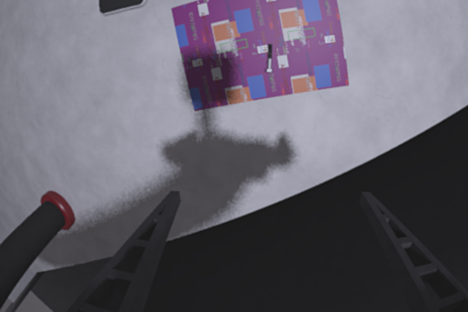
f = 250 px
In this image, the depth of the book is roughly 25 centimeters.
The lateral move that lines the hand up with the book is 2 centimeters to the left.
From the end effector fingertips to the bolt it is 18 centimeters.
